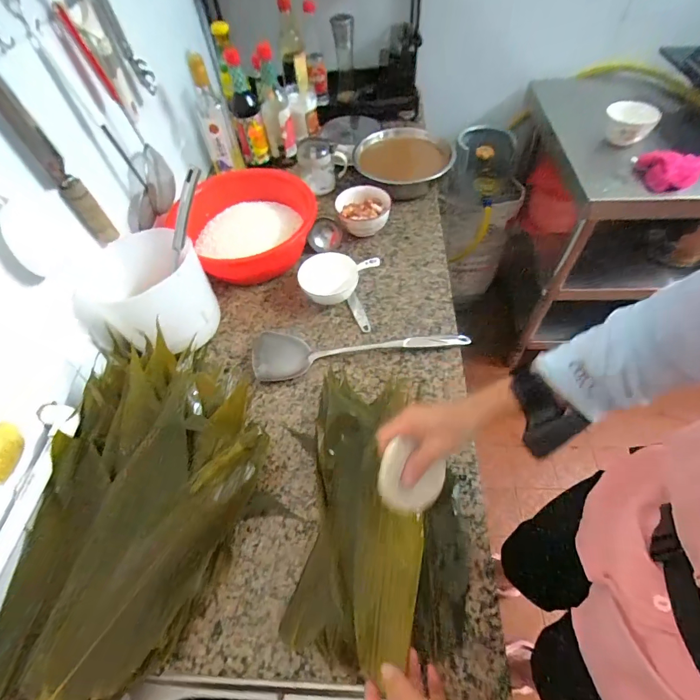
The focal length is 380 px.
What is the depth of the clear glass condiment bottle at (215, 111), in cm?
82.4
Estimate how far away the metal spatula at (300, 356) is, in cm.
64.7
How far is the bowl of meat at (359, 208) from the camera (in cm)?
79.5
